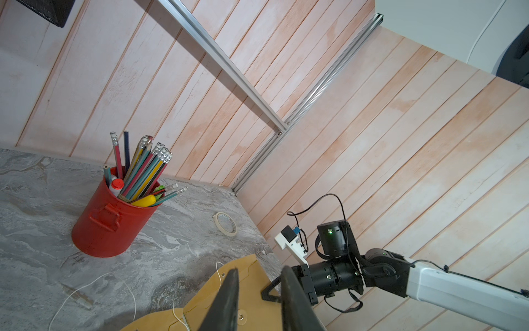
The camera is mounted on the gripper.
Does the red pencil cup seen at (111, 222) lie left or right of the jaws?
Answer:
Left
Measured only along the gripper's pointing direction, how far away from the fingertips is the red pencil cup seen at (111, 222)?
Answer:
15.4 cm
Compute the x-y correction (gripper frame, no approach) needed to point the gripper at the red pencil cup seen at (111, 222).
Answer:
Left: 22.4 cm, down: 10.5 cm
